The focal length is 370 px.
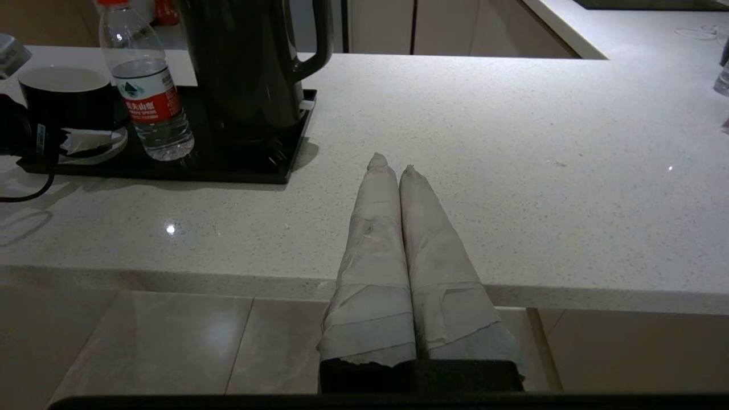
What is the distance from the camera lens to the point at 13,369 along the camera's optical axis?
0.923 meters

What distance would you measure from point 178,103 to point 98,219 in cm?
16.8

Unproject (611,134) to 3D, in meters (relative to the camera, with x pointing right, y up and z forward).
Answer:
(0.370, 0.108, 0.539)

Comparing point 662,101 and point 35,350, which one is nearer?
point 662,101

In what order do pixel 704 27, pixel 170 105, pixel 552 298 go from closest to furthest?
pixel 552 298 → pixel 170 105 → pixel 704 27

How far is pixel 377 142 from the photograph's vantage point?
0.514 metres

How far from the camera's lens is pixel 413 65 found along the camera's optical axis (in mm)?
711

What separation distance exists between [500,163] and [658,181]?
20.1cm

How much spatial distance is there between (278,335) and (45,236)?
0.892 meters

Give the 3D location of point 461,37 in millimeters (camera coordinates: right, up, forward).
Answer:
(474, 835, 1785)

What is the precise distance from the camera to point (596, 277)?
356mm

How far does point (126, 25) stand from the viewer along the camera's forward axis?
394 mm

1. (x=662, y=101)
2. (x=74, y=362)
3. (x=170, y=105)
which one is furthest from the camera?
(x=74, y=362)

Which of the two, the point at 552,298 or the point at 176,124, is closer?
the point at 552,298

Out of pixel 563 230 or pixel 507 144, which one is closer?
pixel 563 230

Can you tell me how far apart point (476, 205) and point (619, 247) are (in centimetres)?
15.5

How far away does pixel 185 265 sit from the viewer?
352 mm

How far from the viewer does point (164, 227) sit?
38.3 cm

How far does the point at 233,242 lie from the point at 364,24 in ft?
5.364

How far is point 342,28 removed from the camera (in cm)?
172.7

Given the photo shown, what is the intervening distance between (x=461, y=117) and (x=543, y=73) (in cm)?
25.3

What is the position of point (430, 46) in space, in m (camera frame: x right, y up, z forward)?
(0.329, 0.801, 1.814)

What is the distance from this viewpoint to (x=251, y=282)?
35.1cm
